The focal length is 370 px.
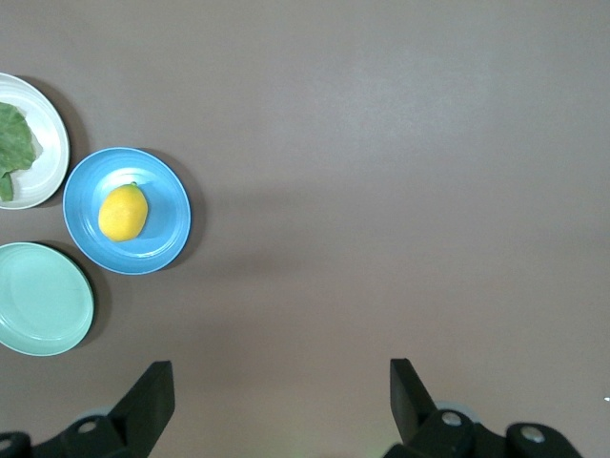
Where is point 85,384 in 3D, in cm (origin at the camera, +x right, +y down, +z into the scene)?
(-40.4, 27.9, 66.4)

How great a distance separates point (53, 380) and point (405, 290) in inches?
25.58

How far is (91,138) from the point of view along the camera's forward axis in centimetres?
57.6

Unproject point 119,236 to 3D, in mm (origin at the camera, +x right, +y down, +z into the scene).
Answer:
(-274, 8, 535)

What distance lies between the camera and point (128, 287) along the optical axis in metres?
0.62

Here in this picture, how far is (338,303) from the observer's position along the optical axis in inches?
24.22

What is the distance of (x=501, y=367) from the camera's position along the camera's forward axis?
0.63 meters

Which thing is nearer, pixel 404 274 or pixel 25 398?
pixel 404 274

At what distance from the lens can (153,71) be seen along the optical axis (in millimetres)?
552

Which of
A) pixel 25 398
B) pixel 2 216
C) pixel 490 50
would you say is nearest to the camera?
pixel 490 50

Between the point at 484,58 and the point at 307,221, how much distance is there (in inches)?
13.94

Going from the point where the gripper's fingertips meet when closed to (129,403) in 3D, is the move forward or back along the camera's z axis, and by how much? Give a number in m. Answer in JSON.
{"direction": "back", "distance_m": 0.048}

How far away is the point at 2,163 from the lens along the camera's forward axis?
567 millimetres

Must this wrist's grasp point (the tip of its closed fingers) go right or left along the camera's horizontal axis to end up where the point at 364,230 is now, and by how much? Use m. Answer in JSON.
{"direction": "right", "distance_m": 0.102}

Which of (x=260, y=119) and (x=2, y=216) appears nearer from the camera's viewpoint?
(x=260, y=119)

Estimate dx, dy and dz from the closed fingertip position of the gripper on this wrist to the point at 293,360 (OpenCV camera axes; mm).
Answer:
(-14, 165, 474)

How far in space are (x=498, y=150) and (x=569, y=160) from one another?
0.11 m

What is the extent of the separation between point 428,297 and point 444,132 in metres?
0.26

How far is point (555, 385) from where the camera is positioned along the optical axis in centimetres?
63.1

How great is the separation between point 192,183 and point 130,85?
17.3 centimetres

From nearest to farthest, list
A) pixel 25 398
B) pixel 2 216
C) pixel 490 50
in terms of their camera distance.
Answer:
pixel 490 50, pixel 2 216, pixel 25 398

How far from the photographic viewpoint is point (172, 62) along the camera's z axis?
1.800 feet

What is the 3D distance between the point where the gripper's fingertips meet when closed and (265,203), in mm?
438

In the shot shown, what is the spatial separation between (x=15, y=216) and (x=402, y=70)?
0.66 meters

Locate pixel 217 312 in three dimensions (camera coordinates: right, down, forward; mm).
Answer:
(-152, 139, 626)

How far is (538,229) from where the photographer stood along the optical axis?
578 mm

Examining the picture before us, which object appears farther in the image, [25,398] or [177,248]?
[25,398]
